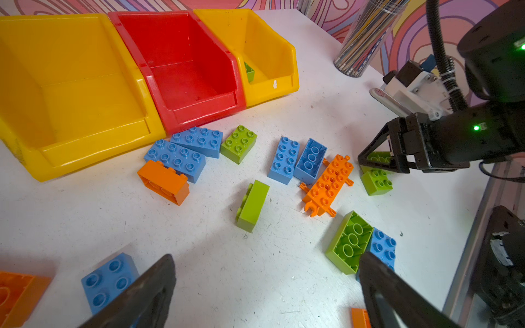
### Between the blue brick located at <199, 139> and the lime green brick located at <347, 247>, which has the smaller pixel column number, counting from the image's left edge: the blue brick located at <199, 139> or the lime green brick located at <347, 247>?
the blue brick

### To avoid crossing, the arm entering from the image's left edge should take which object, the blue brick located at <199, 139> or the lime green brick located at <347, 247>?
the blue brick

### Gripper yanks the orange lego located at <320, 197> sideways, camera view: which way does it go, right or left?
left

